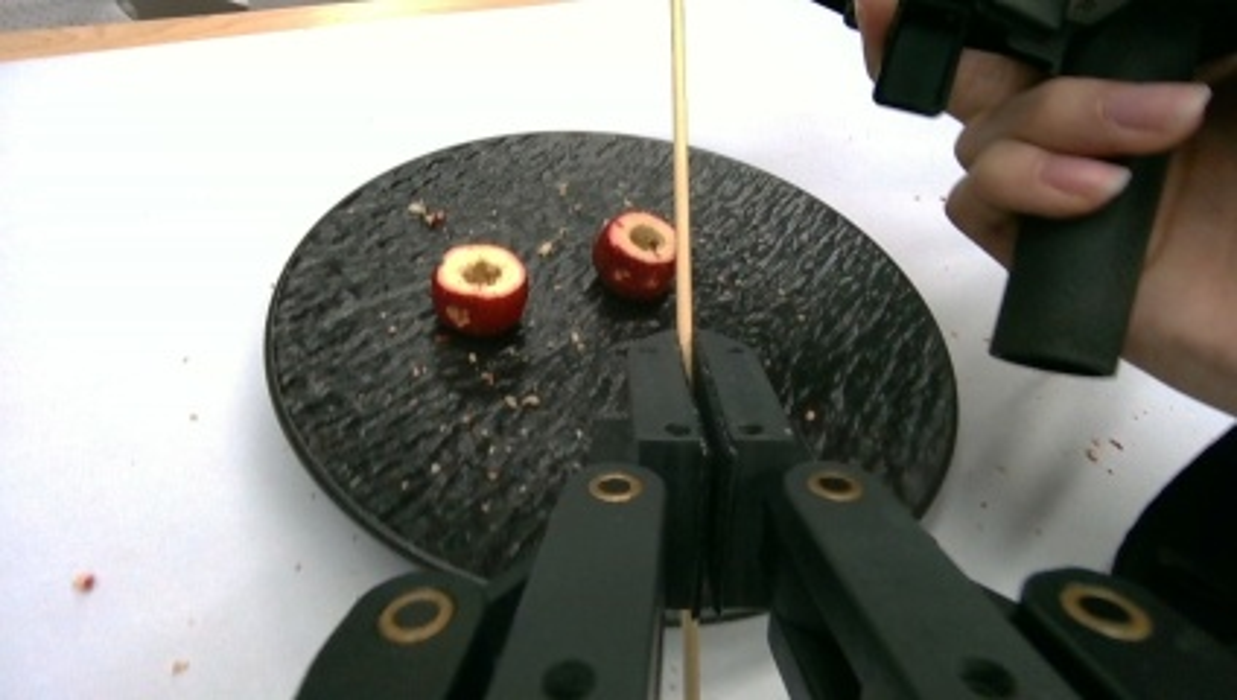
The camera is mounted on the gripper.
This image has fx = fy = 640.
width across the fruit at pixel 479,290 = 0.027 m.
